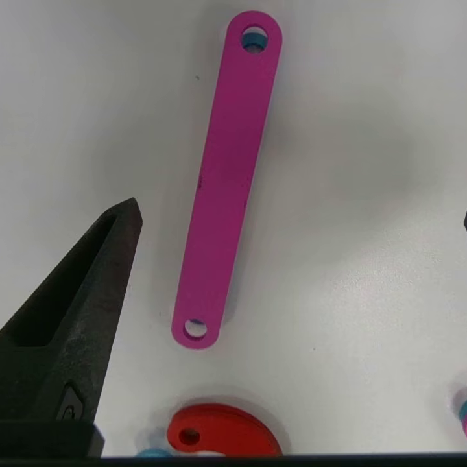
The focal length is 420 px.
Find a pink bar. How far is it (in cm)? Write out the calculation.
Position in the image: (248, 69)
Endpoints: (199, 174), (250, 185)
Apparent size = sqrt((250 - 199)**2 + (185 - 174)**2) = 52 px
Physical size ~ 1.9 cm
Distance = focal length * physical size / apparent size = 420 * 1.9 / 52 = 15.3 cm
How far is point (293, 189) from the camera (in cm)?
17.1
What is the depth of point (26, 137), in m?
0.17
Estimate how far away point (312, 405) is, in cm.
19.3
